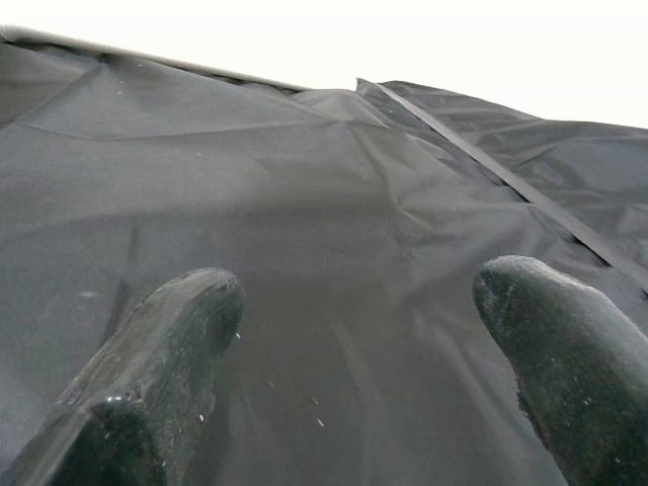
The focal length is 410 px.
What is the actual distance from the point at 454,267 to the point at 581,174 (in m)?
0.195

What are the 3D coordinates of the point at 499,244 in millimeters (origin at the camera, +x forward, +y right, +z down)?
(229, 100, 3)

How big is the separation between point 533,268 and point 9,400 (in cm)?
13.2

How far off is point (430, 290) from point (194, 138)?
175 millimetres

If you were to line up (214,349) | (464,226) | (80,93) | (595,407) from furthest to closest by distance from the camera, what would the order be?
1. (80,93)
2. (464,226)
3. (214,349)
4. (595,407)

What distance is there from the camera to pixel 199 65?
435 mm

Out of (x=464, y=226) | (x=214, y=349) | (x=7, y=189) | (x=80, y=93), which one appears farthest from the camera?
(x=80, y=93)

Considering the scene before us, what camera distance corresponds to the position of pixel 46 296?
13.5cm

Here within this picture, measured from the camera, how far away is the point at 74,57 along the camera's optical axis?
1.280 ft

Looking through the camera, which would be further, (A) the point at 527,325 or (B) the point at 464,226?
(B) the point at 464,226

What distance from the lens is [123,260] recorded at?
155 millimetres

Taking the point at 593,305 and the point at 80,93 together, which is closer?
the point at 593,305

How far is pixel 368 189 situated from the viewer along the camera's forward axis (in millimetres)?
235

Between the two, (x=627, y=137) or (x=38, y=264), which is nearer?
(x=38, y=264)

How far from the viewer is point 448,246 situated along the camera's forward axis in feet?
0.705

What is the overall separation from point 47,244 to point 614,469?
176 millimetres

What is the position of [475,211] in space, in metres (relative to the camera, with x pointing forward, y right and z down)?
(0.251, 0.094, -0.017)

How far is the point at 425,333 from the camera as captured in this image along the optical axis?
0.530 ft

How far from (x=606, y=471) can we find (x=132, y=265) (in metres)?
0.151

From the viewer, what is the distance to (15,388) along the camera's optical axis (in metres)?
0.109

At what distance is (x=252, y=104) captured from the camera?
1.092 ft

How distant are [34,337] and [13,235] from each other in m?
0.052

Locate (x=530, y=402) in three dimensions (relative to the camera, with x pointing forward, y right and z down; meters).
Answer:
(0.080, 0.041, 0.033)
